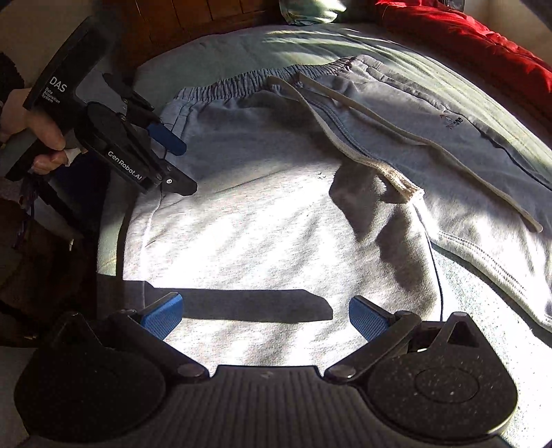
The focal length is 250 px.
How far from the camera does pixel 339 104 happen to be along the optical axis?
29.0 centimetres

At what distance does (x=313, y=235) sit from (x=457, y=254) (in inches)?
4.89

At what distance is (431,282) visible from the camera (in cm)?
15.3

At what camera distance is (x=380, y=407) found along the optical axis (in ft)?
0.13

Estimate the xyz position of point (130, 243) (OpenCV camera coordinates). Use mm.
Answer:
(-124, 6, 211)

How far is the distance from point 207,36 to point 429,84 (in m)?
0.83

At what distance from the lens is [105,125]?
151 mm

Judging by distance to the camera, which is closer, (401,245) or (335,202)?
(401,245)

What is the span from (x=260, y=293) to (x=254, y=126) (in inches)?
8.21

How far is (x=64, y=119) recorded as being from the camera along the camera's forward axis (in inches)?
5.53

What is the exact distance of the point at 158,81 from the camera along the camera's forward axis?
0.50 meters

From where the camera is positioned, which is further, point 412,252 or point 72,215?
point 72,215

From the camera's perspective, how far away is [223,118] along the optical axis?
31.2 centimetres

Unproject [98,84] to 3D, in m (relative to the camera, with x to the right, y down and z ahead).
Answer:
(-0.149, -0.135, 0.161)

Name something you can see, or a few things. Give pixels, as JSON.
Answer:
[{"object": "red duvet", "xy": [465, 45]}, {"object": "pillow", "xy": [306, 10]}, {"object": "wooden headboard", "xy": [206, 13]}]

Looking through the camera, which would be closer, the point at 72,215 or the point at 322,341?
the point at 322,341

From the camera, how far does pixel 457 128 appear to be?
0.857 feet

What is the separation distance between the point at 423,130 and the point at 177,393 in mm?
353
